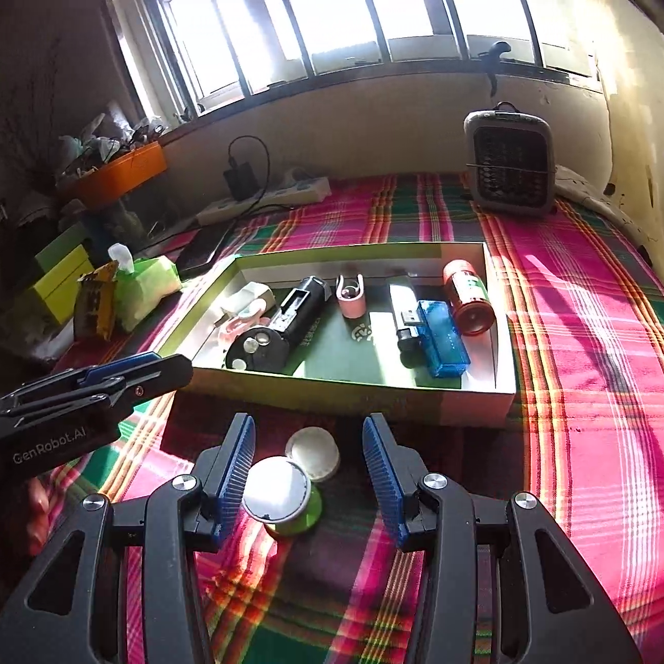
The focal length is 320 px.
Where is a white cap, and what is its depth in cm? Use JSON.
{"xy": [312, 448], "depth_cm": 15.9}
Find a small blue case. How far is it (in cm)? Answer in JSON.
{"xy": [448, 360], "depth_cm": 16.8}
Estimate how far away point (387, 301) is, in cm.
24.6
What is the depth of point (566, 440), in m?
0.124
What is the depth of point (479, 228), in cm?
30.2
